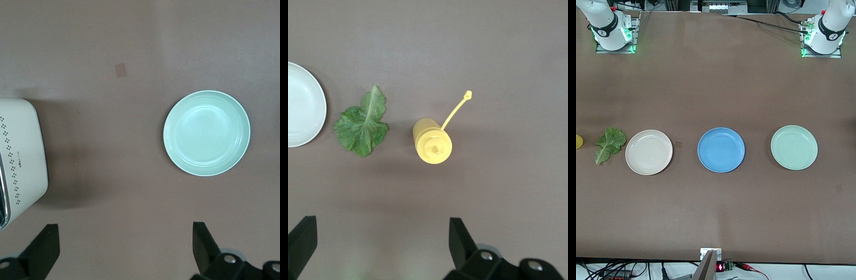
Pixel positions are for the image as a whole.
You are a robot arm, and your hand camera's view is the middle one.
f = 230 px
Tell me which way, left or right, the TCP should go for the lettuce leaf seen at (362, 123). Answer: Pretty sure it's left.
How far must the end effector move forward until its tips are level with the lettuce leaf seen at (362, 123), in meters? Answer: Approximately 0.380 m.
